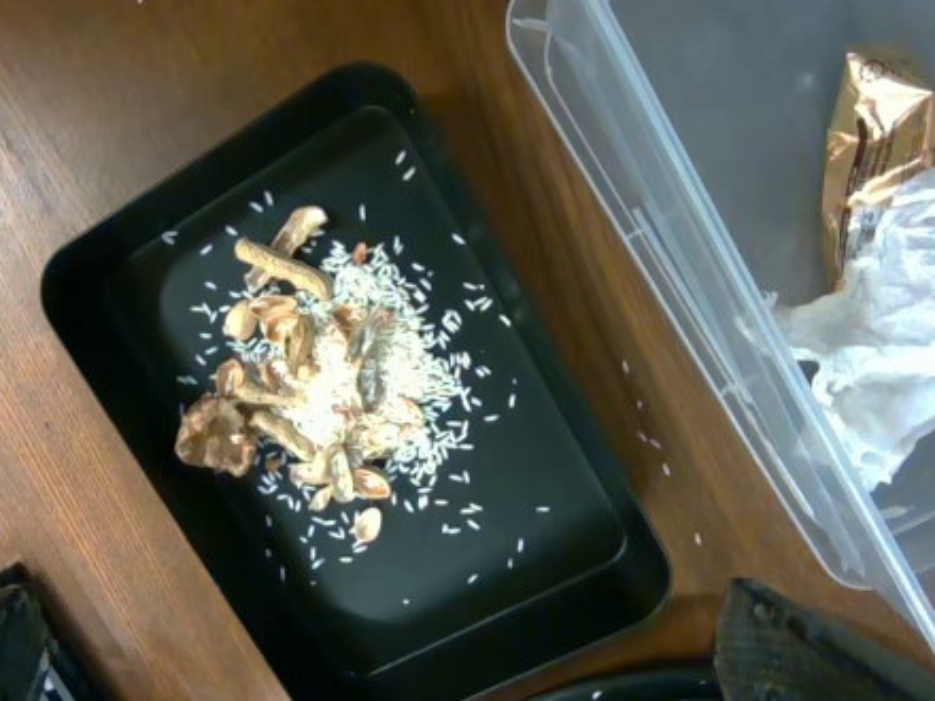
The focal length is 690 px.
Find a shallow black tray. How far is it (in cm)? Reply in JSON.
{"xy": [387, 636], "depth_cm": 36.4}
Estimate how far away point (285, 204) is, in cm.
32.5
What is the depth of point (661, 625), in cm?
34.7
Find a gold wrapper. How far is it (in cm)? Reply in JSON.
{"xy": [887, 147], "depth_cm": 26.9}
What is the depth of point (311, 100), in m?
0.289
